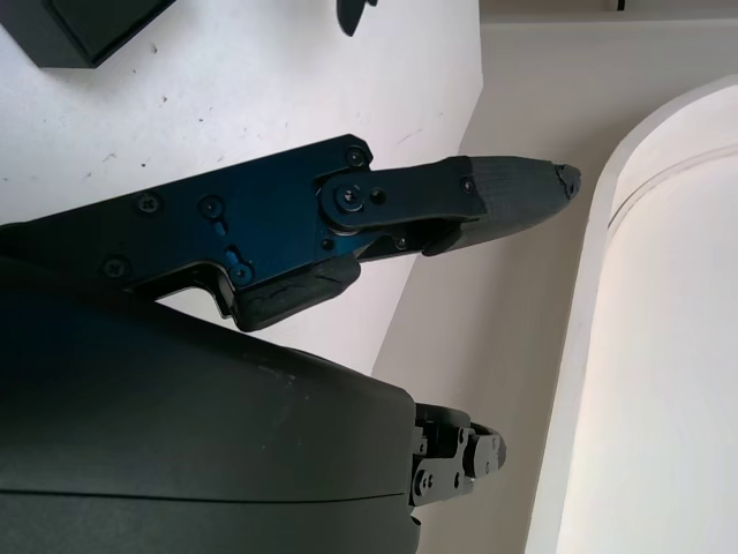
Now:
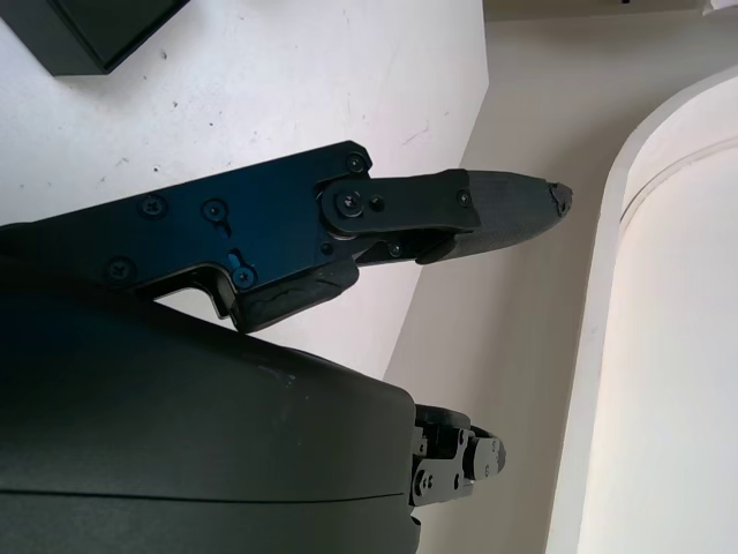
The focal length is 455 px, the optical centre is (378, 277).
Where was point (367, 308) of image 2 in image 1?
[355, 306]
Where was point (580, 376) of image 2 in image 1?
[564, 379]
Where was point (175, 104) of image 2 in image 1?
[165, 99]
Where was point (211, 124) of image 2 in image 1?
[201, 119]
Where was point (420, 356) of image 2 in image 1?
[407, 354]
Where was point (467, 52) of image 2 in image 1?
[462, 52]
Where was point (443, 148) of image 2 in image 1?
[437, 147]
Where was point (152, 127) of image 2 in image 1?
[141, 122]
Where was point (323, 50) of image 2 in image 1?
[317, 47]
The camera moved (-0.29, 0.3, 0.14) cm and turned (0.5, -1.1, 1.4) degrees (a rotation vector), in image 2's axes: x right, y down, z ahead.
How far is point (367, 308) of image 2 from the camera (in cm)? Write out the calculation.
In image 1: (355, 306)
Lens distortion: small
Without the rotation = (355, 306) rotated by (-0.5, 1.1, -1.4) degrees = (365, 310)
Parallax in x = 365 - 367 = -2 px, too small to triangulate
Depth by eye ≈ 59.2 cm
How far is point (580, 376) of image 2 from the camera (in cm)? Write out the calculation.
In image 1: (564, 379)
Lens distortion: small
Without the rotation = (564, 379) rotated by (-0.5, 1.1, -1.4) degrees = (577, 379)
Parallax in x = 577 - 580 = -3 px, too small to triangulate
Depth by eye ≈ 58.2 cm
